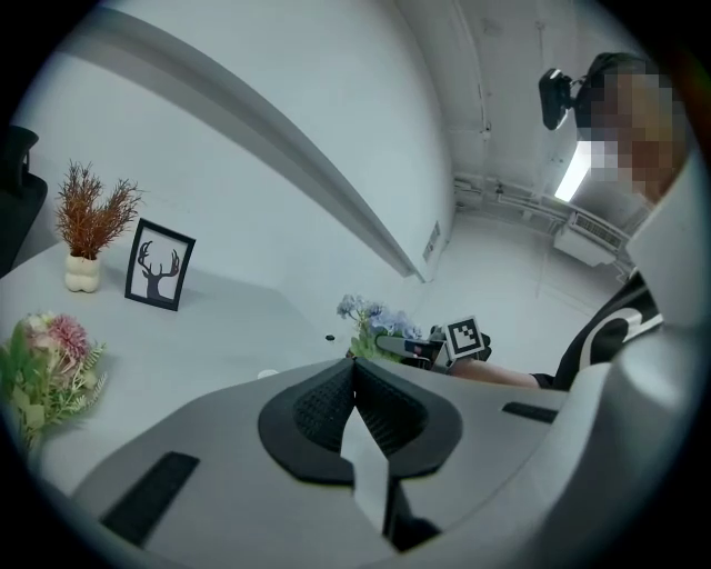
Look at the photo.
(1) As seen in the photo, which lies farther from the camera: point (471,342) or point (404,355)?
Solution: Point (404,355).
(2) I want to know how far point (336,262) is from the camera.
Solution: 120.3cm.
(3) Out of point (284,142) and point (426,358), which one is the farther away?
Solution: Point (284,142).
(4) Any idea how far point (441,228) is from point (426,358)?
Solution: 251.4cm.
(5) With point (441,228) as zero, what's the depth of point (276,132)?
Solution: -171.2cm.
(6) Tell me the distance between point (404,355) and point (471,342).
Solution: 11.9cm.
